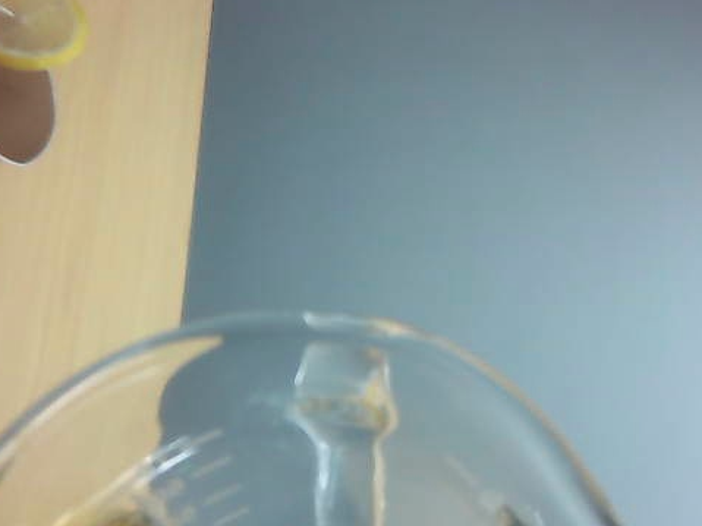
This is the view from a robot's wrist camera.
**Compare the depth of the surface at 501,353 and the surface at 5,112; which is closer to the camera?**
surface at 5,112

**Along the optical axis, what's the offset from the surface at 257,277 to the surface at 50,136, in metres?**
-1.58

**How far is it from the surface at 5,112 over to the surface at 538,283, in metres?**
1.54

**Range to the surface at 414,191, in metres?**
1.94

